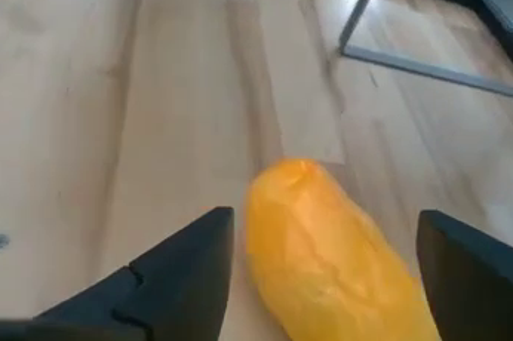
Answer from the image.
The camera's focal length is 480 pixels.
Prompt: Check whether the end effector's approach axis comes within 2.5 centimetres of the oblong yellow-orange fruit.
Response: No

Prompt: Tell me how much farther the gripper must advance to line up with the oblong yellow-orange fruit. Measure in cm. Roughly is fine.
Response: 5

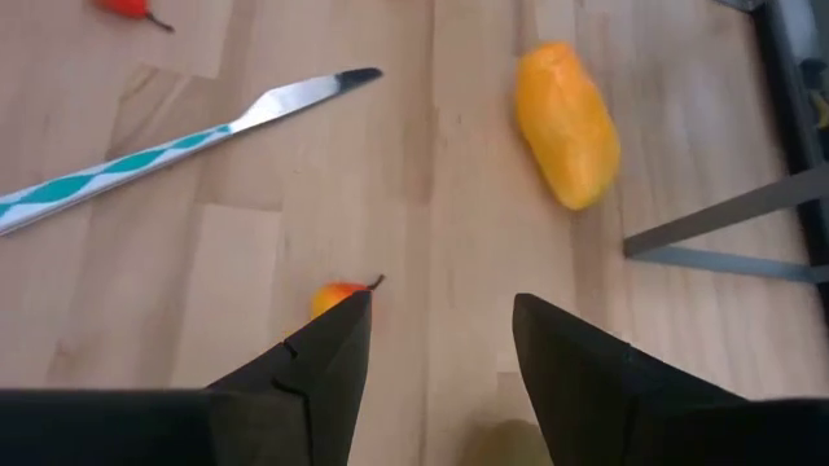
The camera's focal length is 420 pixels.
Prompt: Tell me how much farther the gripper must advance to line up with the fruit near <565, 122>. Measure in cm. Roughly is fine.
Response: 19

